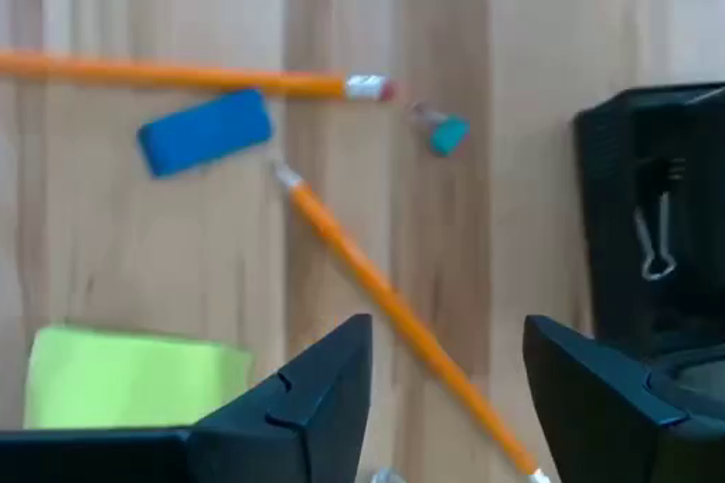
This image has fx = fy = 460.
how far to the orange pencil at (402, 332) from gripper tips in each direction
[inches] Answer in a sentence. That's 0.6 inches to the left, 1.7 inches down and 2.9 inches forward.
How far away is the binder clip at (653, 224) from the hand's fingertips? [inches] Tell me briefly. Roughly 5.3 inches.
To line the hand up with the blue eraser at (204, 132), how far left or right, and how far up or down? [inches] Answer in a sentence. Correction is 3.5 inches to the left and 1.5 inches up.
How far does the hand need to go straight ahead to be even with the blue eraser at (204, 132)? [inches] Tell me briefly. Close to 3.3 inches.
